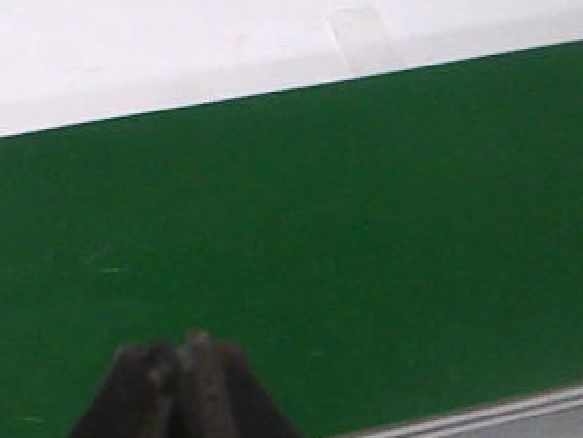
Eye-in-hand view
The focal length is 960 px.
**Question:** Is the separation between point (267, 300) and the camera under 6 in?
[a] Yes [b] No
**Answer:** [b]

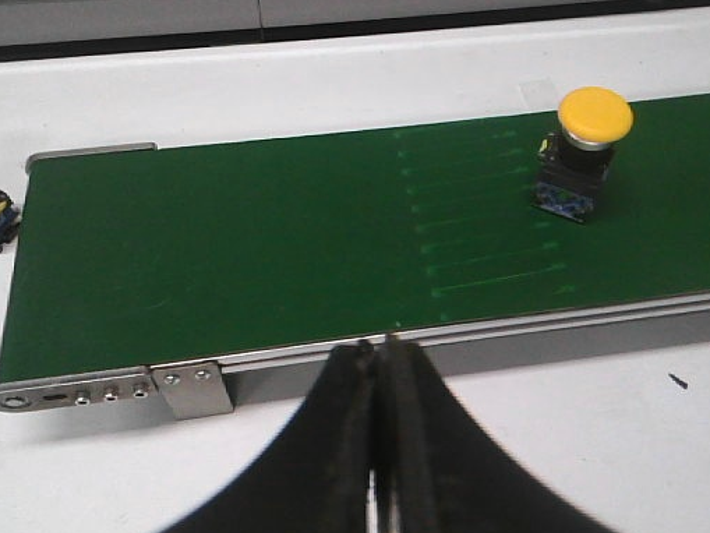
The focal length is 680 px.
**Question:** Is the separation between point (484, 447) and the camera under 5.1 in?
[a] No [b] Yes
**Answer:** [b]

